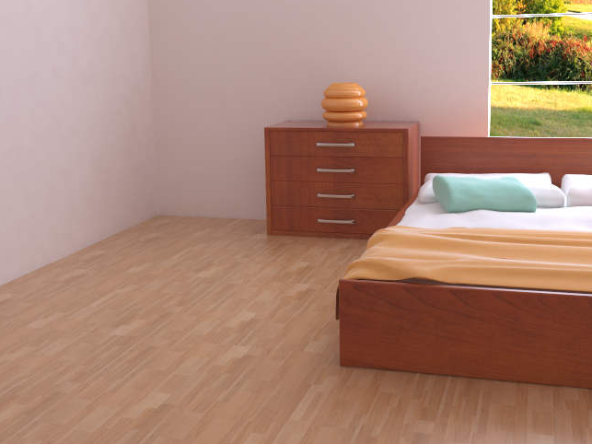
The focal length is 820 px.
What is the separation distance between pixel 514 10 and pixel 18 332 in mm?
4751

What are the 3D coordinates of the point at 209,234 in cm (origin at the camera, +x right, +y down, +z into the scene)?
(-50, 7, 475)

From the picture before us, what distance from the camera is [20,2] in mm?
3808

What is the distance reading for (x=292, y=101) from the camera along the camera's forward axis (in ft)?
16.1

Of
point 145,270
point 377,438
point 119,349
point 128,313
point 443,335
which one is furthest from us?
point 145,270

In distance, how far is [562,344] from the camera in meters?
2.54

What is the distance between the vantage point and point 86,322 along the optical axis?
3.25 m

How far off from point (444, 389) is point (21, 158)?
235 cm

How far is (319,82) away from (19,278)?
2.05m

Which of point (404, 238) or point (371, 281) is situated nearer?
point (371, 281)

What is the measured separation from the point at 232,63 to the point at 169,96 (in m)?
0.48

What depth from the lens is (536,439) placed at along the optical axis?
223cm

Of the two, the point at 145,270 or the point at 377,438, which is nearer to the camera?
the point at 377,438

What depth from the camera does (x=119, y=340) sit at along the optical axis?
3.04m

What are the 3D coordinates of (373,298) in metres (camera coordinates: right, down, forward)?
(0.25, 0.25, 2.68)

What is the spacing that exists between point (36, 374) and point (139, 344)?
393 mm

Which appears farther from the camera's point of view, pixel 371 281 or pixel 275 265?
pixel 275 265

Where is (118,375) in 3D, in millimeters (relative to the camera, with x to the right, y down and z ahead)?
(-586, 505, 2720)

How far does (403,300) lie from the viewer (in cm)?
265

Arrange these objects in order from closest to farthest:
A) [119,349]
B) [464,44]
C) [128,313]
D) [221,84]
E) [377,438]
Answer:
1. [377,438]
2. [119,349]
3. [128,313]
4. [464,44]
5. [221,84]

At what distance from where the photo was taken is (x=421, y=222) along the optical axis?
11.3 ft

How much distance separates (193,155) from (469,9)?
1.90 metres

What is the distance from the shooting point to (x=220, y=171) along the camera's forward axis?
5.14m
